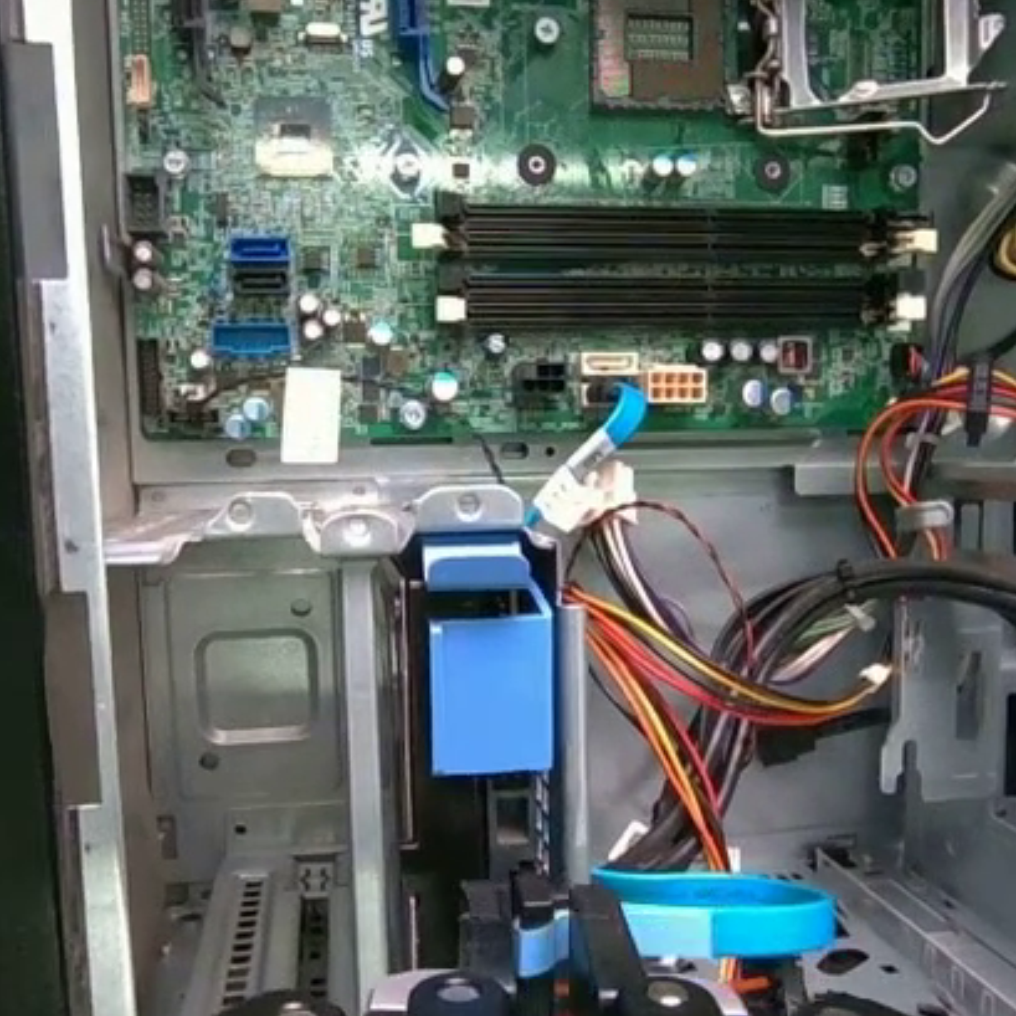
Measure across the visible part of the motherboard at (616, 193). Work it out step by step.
Physical size ~ 24.0 cm
Opposite edges: (125, 193), (915, 193)
Size in pixels = 915 - 125 = 790 px
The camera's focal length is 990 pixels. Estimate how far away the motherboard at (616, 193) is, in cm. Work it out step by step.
Depth = focal length * physical size / size in pixels = 990 * 24.0 / 790 = 30.1 cm
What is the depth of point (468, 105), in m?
0.287
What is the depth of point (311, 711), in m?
0.313
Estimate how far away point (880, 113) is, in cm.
29.4
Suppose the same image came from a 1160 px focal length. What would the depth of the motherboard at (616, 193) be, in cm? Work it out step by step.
Depth = focal length * physical size / size in pixels = 1160 * 24.0 / 790 = 35.2 cm
